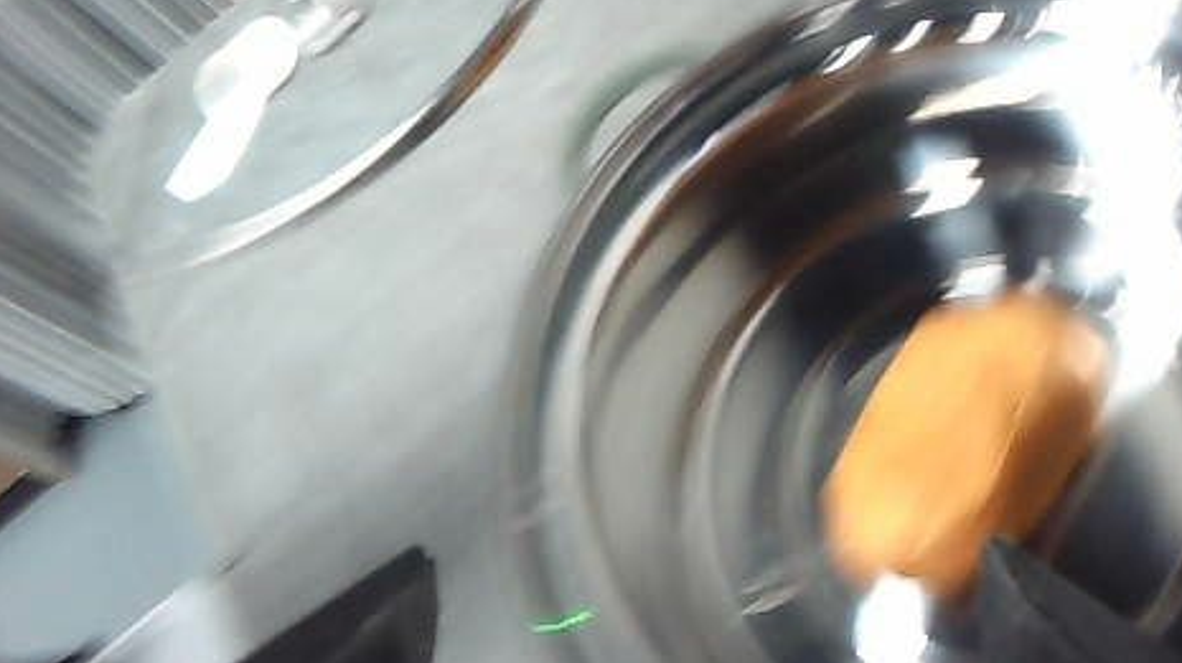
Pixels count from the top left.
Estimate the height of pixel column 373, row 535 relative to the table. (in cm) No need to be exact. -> 0 cm.
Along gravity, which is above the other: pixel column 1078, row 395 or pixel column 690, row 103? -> Pixel column 690, row 103.
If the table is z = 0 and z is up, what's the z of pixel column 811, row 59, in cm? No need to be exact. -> 13 cm.
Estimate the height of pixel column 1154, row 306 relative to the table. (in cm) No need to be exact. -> 6 cm.
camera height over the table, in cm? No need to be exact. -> 39 cm.
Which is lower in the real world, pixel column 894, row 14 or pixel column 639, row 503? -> Pixel column 639, row 503.
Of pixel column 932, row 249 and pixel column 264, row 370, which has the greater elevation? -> Pixel column 932, row 249.
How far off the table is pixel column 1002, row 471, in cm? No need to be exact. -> 10 cm.
